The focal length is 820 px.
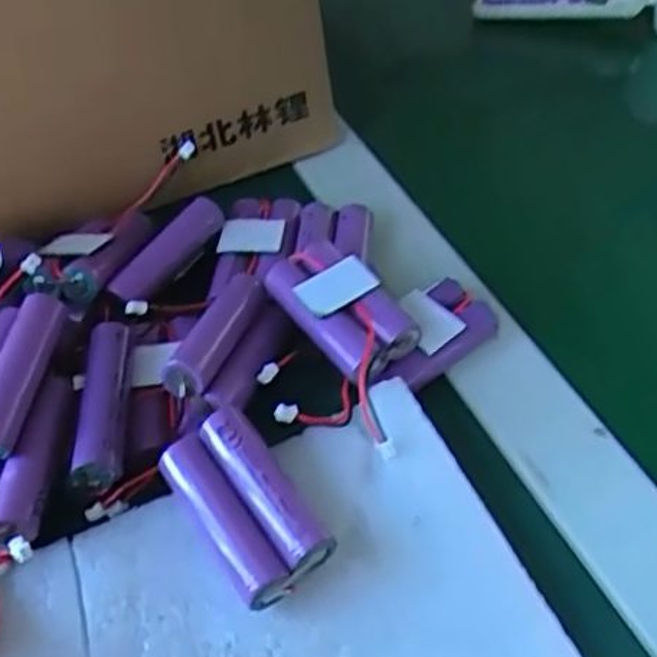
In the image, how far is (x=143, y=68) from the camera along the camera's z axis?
0.465 m

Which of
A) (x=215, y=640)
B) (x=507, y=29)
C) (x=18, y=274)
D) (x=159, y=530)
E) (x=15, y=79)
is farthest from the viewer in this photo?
(x=507, y=29)

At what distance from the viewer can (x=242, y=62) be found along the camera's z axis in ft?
1.653

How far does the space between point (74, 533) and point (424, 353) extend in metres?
0.153

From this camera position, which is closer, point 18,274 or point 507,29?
point 18,274

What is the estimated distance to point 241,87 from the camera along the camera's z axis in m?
0.529

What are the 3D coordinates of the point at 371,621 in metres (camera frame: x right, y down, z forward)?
(0.014, 0.098, 0.276)

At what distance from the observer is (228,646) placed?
10.88 inches

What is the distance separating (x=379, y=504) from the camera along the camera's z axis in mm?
299

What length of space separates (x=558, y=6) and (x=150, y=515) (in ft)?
1.321

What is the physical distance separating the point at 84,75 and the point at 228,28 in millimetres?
84

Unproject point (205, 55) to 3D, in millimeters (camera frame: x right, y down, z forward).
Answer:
(-72, -161, 481)

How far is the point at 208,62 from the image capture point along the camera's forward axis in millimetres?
490

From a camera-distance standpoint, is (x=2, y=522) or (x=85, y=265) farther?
(x=85, y=265)

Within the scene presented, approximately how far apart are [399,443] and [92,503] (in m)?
0.119

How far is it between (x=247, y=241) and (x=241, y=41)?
15.7 cm

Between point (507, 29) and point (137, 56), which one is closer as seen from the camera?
point (137, 56)

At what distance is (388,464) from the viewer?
0.304 meters

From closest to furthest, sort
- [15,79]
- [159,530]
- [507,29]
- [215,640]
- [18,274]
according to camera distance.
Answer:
[215,640] < [159,530] < [18,274] < [15,79] < [507,29]

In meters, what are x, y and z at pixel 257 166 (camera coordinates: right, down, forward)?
(-0.038, -0.087, 0.438)

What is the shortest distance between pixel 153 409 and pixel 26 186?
0.878ft

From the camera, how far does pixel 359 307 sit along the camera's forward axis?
337 millimetres

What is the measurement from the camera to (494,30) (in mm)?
551
